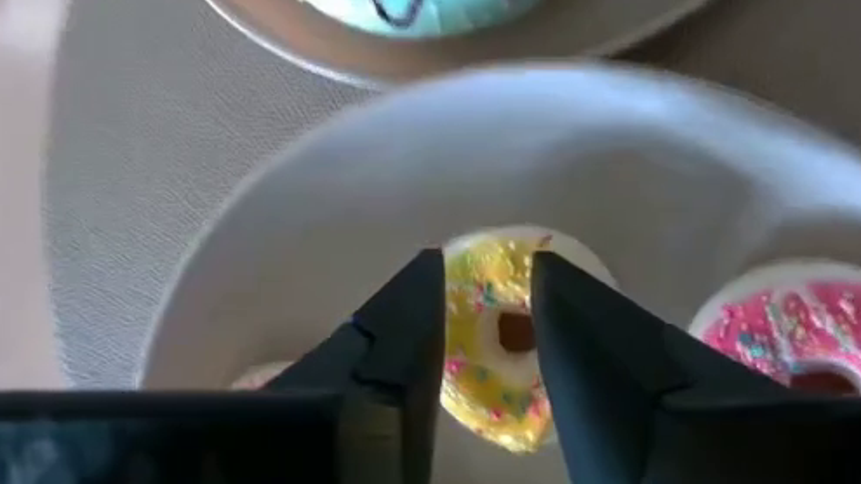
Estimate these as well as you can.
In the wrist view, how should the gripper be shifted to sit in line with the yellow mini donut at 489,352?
left 0.1 cm, down 1.9 cm
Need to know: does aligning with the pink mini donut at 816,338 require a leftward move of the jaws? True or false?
false
